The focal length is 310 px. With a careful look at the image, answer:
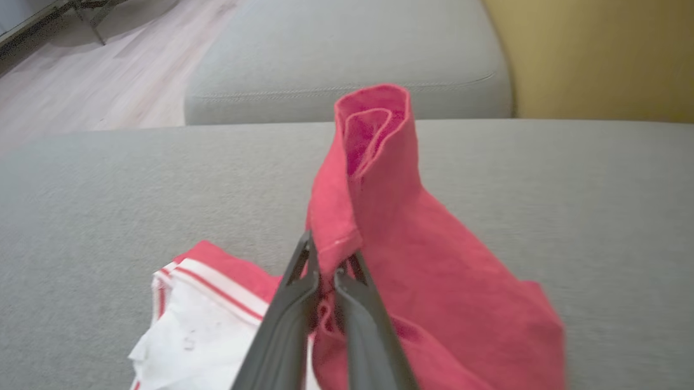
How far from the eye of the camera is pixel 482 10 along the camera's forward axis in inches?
25.04

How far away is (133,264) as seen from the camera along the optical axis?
0.859 ft

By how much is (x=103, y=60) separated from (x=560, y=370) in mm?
2078

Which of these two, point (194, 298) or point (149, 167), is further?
point (149, 167)

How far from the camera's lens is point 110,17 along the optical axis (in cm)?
197.3

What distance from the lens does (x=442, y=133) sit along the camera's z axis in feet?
1.168

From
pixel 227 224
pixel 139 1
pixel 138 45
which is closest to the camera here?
pixel 227 224

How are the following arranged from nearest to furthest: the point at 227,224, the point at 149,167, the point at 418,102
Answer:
the point at 227,224 < the point at 149,167 < the point at 418,102

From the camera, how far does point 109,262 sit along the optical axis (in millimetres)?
265

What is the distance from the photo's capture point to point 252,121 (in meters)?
0.537

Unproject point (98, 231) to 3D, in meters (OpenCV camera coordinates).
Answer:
(-0.249, 0.036, 0.293)

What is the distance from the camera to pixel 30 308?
243 millimetres

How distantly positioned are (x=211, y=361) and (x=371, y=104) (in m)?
0.172

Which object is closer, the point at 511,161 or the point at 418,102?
the point at 511,161

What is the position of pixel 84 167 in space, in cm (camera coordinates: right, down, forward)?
(-33.7, -3.7, 37.7)

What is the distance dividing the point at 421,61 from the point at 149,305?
0.486 meters

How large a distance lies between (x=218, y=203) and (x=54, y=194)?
22.6 cm

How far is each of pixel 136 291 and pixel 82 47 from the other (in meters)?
2.179

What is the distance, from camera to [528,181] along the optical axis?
0.289m

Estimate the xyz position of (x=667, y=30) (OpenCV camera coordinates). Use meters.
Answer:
(0.344, -0.177, 0.349)

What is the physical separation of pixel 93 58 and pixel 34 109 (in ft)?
1.407

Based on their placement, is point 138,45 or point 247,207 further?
point 138,45

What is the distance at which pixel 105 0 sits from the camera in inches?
74.39
